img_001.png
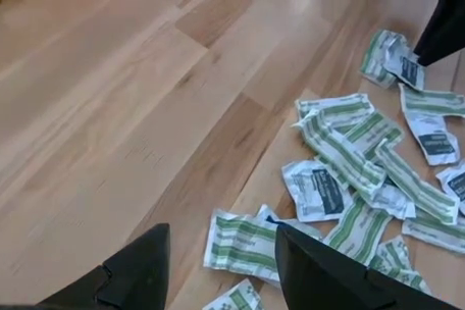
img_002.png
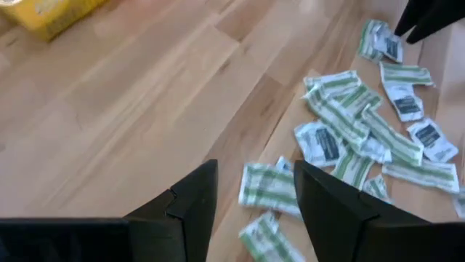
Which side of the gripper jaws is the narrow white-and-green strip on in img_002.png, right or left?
right
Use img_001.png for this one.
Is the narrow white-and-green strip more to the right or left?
right
